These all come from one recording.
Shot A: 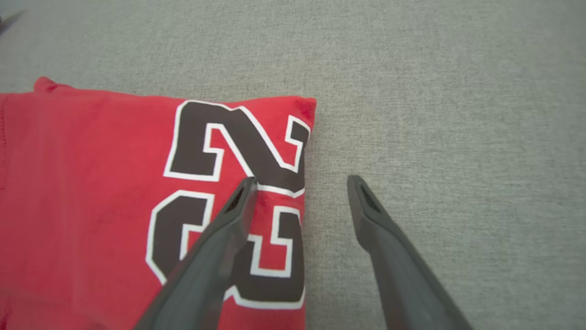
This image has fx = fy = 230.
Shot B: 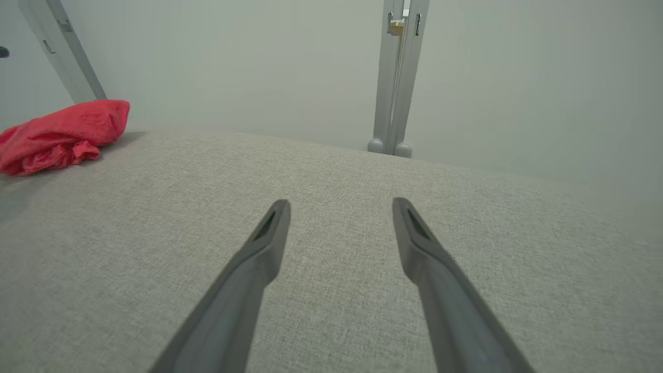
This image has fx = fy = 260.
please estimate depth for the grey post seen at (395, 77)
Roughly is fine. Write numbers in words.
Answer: Fifty-four centimetres
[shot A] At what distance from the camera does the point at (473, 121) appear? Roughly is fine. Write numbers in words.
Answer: Fourteen centimetres
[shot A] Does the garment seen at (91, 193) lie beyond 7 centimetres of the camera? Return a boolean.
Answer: True
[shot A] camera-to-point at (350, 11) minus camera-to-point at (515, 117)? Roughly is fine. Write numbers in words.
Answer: Five centimetres
